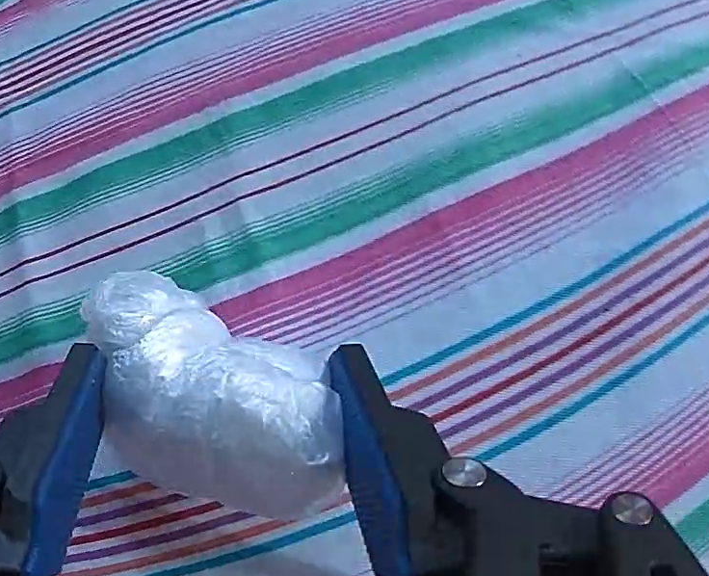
Could you estimate how far the plastic wad @ 220,425 is from the camera, in cm? It may not be in the frame, in which case answer null. That's 10.6 centimeters.
